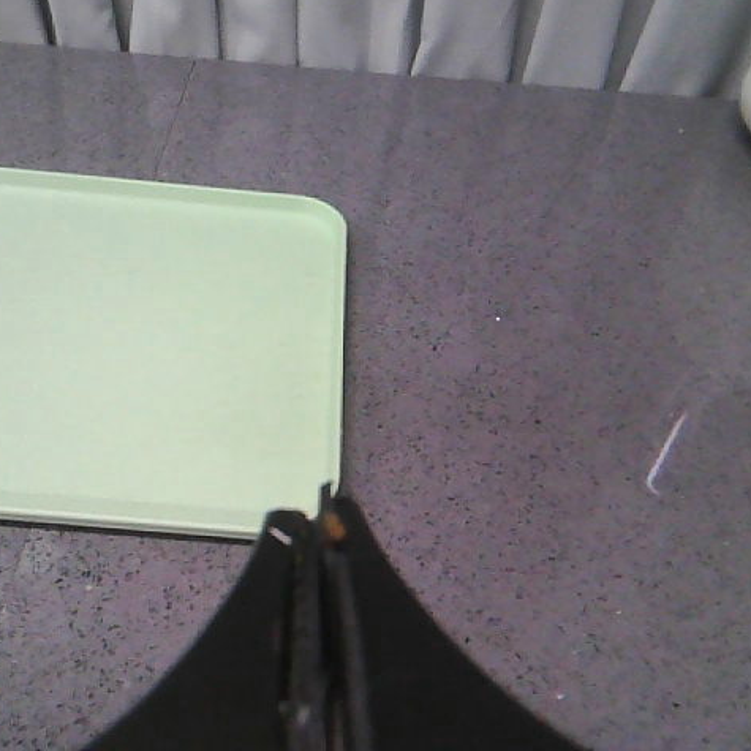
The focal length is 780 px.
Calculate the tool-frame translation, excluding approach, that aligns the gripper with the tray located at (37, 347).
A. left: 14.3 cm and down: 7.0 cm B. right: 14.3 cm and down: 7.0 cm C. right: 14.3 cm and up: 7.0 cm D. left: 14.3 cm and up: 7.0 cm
A. left: 14.3 cm and down: 7.0 cm
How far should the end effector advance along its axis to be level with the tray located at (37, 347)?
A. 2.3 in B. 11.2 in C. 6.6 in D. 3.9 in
B. 11.2 in
